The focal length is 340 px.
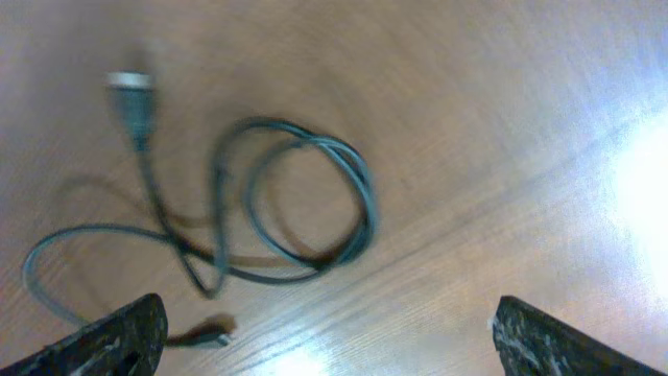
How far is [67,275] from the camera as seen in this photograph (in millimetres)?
292

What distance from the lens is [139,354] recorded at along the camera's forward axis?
82 mm

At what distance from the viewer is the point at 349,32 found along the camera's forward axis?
0.182 m

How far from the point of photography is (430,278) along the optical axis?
0.216 m

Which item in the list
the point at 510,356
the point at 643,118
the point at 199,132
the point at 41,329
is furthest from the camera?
the point at 41,329

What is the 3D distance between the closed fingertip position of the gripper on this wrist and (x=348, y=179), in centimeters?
12.0

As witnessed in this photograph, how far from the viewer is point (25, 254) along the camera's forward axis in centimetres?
29.6

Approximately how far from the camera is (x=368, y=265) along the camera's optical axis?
0.223 meters

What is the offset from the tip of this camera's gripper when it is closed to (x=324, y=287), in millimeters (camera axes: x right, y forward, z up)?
(-5, 141, -35)

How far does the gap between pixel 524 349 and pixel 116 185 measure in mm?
269

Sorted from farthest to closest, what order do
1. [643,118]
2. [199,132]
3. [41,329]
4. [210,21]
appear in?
[41,329], [199,132], [210,21], [643,118]

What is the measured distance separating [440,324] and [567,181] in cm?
11.7

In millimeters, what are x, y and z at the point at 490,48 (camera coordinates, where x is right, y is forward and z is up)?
(80, 169, 70)

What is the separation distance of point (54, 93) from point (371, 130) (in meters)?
0.224

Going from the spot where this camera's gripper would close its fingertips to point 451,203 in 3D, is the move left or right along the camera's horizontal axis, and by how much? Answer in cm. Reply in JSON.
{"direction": "right", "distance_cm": 7.0}

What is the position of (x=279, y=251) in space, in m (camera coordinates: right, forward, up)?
(-0.035, 0.232, -0.044)

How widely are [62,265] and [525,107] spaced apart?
1.211 feet

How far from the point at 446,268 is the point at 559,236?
0.065 m

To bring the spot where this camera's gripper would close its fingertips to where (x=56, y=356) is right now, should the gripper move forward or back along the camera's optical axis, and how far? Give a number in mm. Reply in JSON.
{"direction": "back", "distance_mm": 34}

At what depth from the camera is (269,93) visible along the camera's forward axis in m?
0.202

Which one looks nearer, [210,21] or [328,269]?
[210,21]

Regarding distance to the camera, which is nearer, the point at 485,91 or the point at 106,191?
the point at 485,91

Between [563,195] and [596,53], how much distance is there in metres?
0.072

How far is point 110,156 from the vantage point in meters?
0.242

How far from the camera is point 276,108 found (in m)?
0.204

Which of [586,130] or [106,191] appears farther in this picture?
[106,191]

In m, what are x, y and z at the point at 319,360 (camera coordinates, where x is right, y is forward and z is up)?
(-0.008, 0.258, -0.132)
